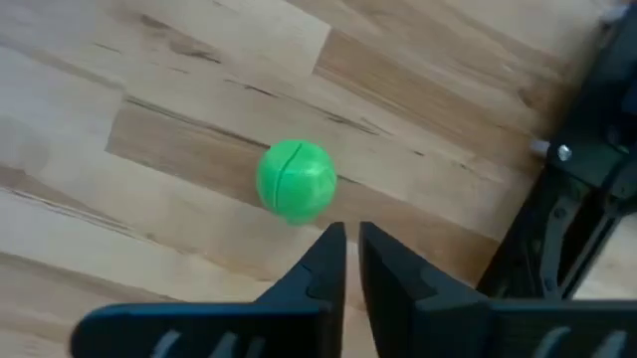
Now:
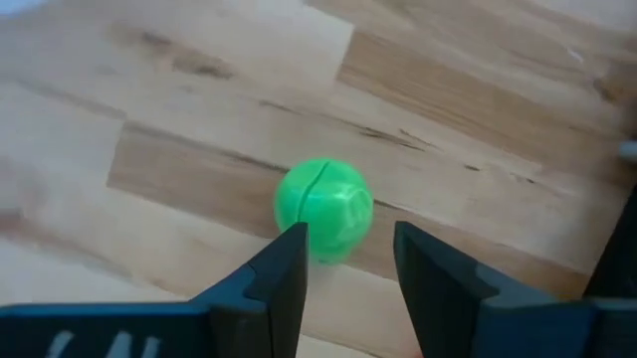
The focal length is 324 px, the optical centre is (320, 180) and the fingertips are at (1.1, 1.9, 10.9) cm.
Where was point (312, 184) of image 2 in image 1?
[288, 161]
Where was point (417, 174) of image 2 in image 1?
[373, 155]
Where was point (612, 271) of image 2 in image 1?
[515, 239]
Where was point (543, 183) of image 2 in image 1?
[473, 169]
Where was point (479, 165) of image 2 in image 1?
[423, 151]
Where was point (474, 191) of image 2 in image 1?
[418, 172]
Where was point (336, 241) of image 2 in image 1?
[305, 208]
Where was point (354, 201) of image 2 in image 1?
[321, 177]
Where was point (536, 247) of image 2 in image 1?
[463, 219]
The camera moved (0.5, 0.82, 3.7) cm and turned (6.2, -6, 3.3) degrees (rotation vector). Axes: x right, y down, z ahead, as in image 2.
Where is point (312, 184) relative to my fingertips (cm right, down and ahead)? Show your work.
In image 1: (288, 161)
Lens distortion: small
Corrected for the turn = (288, 161) rotated by (-6.2, 6, -3.3) degrees = (322, 197)
Disparity in y = 197 - 184 = 13 px
Pixels from centre = 197 - 180 = 17 px
Depth = (focal length · move down - pixels from centre · move ahead) / disparity = (324 · 0.82 - 17 · 3.7) / 13 = (265.68 - 62.9) / 13 = 202.78 / 13 = 15.6 cm
Right of the camera = (x - centre x) · depth / focal length = (312 - 320) · 15.6 / 324 = -0.4 cm
Down from the camera = (y - centre y) · depth / focal length = (184 - 180) · 15.6 / 324 = 0.2 cm
From the fingertips = (right, down, depth) - fingertips = (-0.4, 0.2, 15.6) - (1.1, 1.9, 10.9) = (-1.5, -1.7, 4.7) cm
Between the fingers? no
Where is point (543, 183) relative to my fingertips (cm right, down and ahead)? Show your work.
In image 1: (473, 169)
Lens distortion: small, but the shift is too small to rely on once the turn is undone
Estimated depth ≈ 20.0 cm
Right of the camera ≈ 14.0 cm
Down from the camera ≈ 0.2 cm
From the fingertips = (right, down, depth) - fingertips = (14.0, 0.2, 20.0) - (1.1, 1.9, 10.9) = (12.9, -1.7, 9.1) cm
Between the fingers? no
